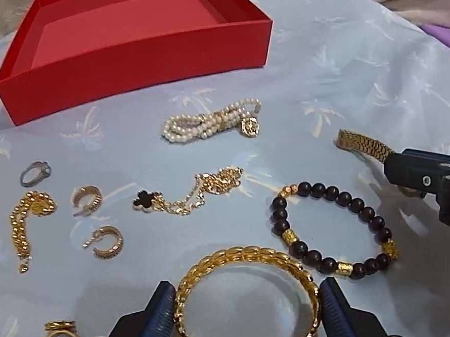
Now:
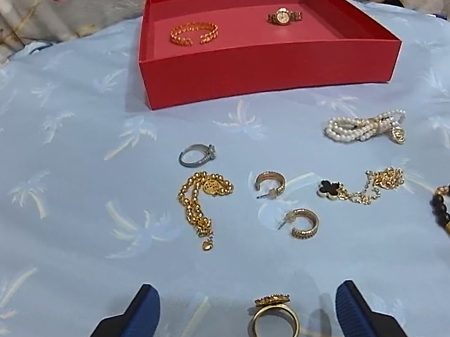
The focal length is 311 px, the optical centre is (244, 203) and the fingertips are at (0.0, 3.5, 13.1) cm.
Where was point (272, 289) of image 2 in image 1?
[67, 312]
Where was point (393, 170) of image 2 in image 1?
[231, 170]
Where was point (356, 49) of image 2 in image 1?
[222, 35]
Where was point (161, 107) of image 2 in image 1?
[23, 122]
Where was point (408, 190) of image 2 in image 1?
[245, 193]
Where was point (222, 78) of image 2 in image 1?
[80, 85]
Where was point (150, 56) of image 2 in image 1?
[10, 73]
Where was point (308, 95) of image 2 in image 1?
[163, 92]
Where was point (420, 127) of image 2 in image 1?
[288, 114]
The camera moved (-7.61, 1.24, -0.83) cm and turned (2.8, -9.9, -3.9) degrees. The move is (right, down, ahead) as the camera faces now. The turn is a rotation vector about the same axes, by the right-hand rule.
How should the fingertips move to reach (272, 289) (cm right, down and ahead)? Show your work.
Same point in image 1: (67, 312)
Lens distortion: too large to triangulate
Depth by eye ≈ 13.9 cm
Right of the camera = (x − centre x) × depth ÷ focal length = (272 − 244) × 13.9 ÷ 311 = 1.3 cm
Down from the camera = (y − centre y) × depth ÷ focal length = (289 − 203) × 13.9 ÷ 311 = 3.8 cm
Offset = (right, down, depth) − fingertips = (1.3, 3.8, 13.9) − (0.0, 3.5, 13.1) = (1.3, 0.3, 0.8) cm
Would closing now pinch that exact spot? maybe
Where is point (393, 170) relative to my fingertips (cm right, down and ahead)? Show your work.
Same point in image 1: (231, 170)
Lens distortion: too large to triangulate
Depth by eye ≈ 19.4 cm
Right of the camera ≈ 10.1 cm
Down from the camera ≈ -2.3 cm
Offset = (right, down, depth) − fingertips = (10.1, -2.3, 19.4) − (0.0, 3.5, 13.1) = (10.1, -5.8, 6.3) cm
Would closing now pinch that exact spot? no
